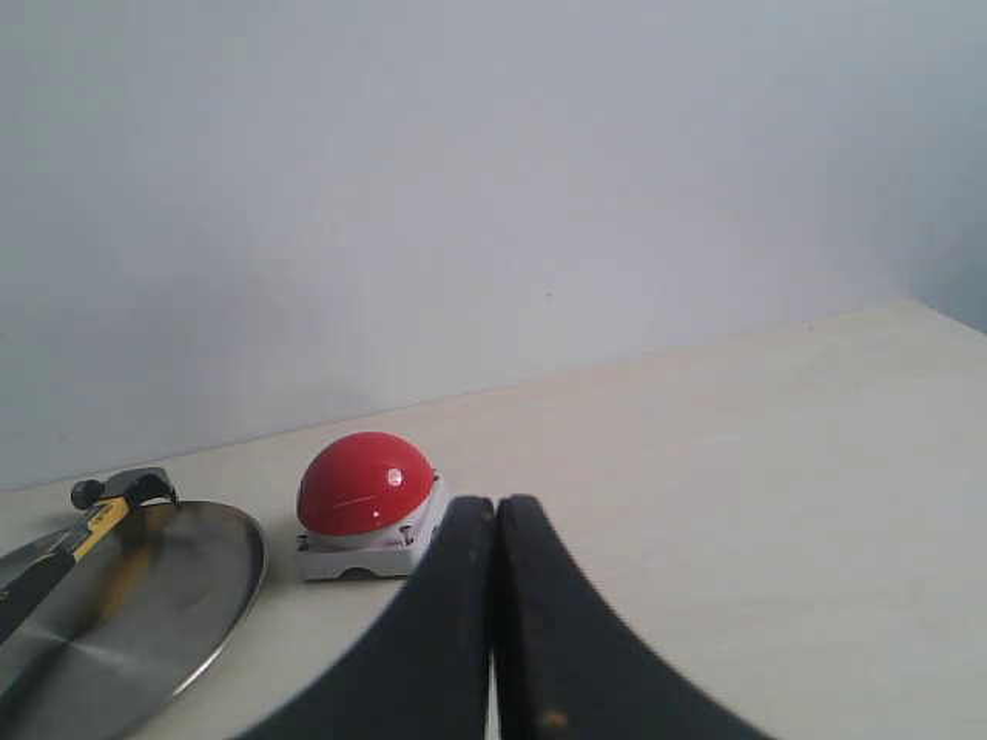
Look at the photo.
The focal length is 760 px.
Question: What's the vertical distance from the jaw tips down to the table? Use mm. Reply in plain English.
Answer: I'd estimate 222 millimetres.

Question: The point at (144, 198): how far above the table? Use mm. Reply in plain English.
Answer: It's 232 millimetres up.

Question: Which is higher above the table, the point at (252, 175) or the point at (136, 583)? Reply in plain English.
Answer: It's the point at (252, 175).

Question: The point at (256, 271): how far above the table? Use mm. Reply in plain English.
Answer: Its height is 153 millimetres.

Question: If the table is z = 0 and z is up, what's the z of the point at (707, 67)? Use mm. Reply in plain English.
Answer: It's 241 millimetres up.

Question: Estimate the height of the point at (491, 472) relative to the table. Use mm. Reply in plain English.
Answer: Its height is 0 millimetres.

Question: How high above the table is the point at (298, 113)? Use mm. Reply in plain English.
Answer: It's 272 millimetres up.

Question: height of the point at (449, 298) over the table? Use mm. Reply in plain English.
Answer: Its height is 92 millimetres.

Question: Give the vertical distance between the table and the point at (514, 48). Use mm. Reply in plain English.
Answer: It's 286 millimetres up.

